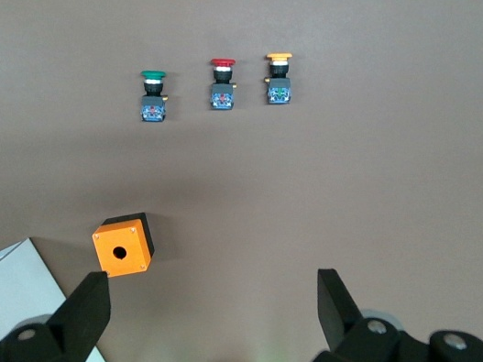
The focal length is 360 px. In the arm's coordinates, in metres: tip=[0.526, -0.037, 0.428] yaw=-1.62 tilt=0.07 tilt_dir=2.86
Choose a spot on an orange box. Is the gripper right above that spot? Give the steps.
Orange box: pixel (123, 244)
Going straight down, the gripper lands at: (231, 136)
Gap right in the picture ≈ -0.171 m
Gap up in the picture ≈ -0.161 m
Picture right, in the arm's axes = (cos(yaw), sin(yaw)) = (cos(-1.62), sin(-1.62)) = (-0.049, -0.999)
Picture up, in the arm's axes = (-sin(yaw), cos(yaw)) = (0.999, -0.049)
Move = gap right × picture right + gap up × picture up = -0.171 × (-0.049, -0.999) + (-0.161) × (0.999, -0.049) = (-0.152, 0.179) m
Goal = tip + move = (0.526, -0.037) + (-0.152, 0.179) = (0.374, 0.142) m
Length of the move = √((-0.152)² + 0.179²) = 0.235 m
Lined up (within 0.02 m)? 0.235 ≥ 0.02, so no
